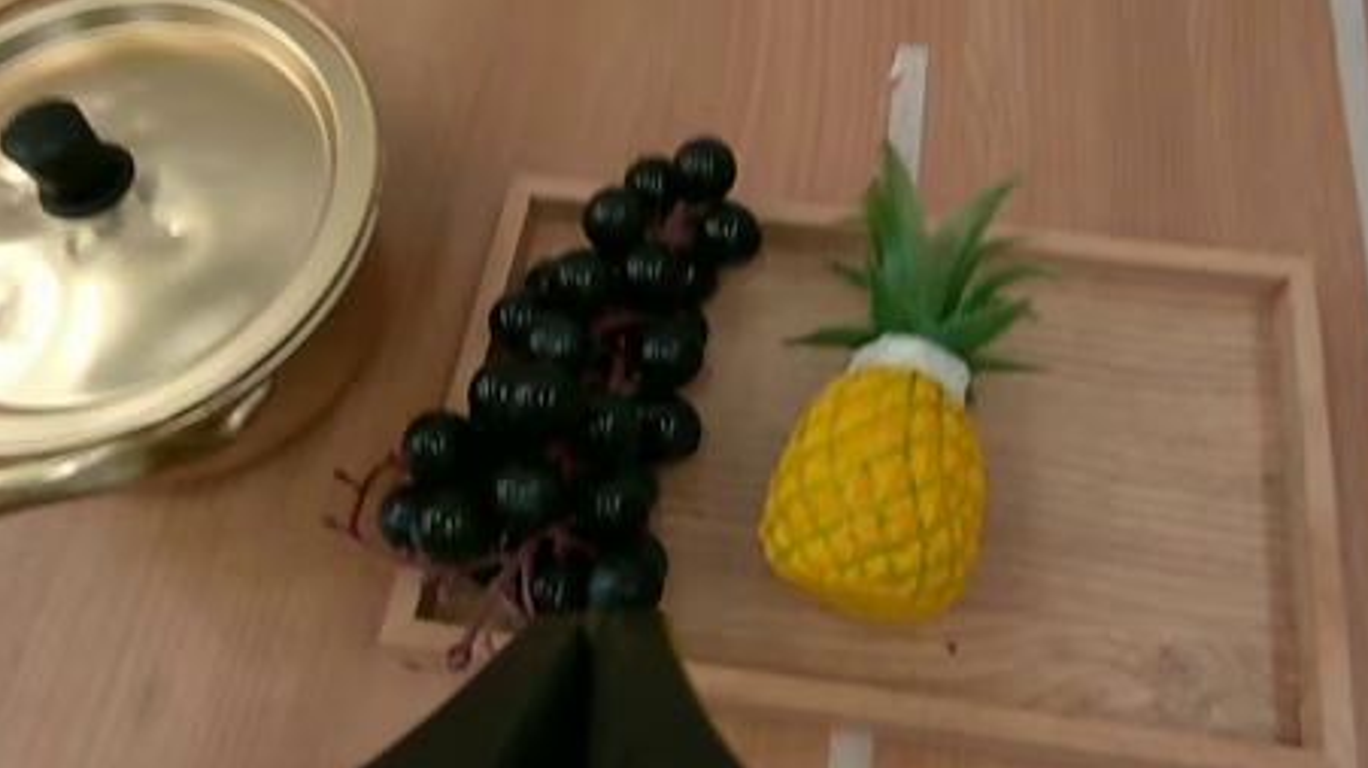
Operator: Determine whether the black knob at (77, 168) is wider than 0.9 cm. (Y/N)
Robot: Y
